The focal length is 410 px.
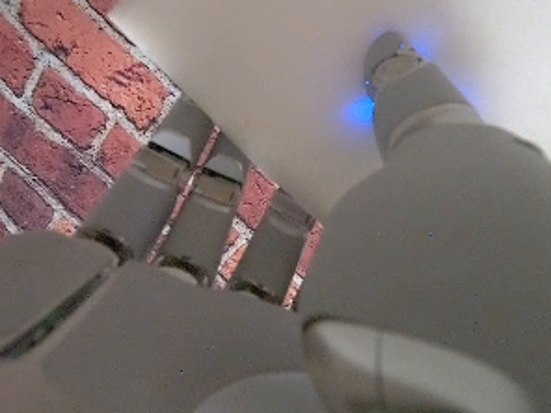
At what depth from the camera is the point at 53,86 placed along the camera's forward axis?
482mm

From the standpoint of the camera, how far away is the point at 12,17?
471 millimetres

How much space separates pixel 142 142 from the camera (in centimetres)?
48.3

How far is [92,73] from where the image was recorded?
470mm

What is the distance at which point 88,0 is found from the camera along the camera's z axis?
447mm

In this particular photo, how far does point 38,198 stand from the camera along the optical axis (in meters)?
0.53
